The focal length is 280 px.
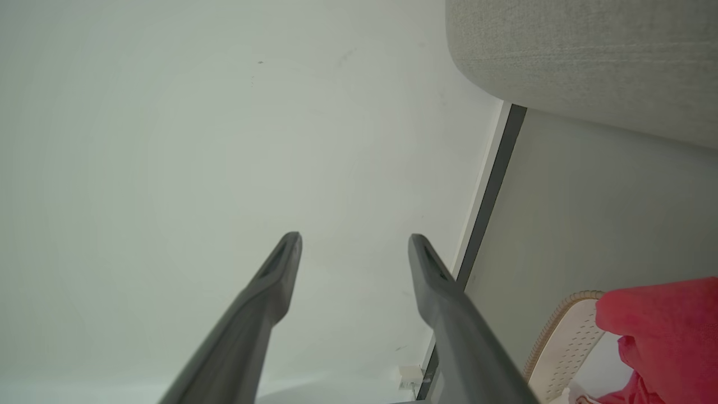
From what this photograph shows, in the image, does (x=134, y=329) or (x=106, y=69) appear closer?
(x=106, y=69)

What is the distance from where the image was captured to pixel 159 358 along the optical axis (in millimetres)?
870

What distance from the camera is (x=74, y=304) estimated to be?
2.375 ft

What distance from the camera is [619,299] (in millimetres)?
276

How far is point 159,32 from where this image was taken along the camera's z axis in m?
0.476

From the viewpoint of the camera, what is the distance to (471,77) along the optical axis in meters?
0.335

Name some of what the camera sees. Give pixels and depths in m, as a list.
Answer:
- basket [566, 337]: 0.401 m

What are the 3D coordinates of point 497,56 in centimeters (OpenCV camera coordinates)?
(13.0, -15.3, 24.8)

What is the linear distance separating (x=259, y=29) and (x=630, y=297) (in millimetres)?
669

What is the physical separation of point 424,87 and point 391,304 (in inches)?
24.85

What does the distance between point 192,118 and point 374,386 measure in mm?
1107

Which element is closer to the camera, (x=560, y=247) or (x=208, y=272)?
(x=560, y=247)

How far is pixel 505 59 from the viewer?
0.791ft

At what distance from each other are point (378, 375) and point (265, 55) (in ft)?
3.591

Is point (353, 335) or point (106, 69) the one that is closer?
point (106, 69)

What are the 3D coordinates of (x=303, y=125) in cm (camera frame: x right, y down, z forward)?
(-11.6, -20.8, 58.7)

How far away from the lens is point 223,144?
0.585 meters

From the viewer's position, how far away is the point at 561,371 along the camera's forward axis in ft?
1.409
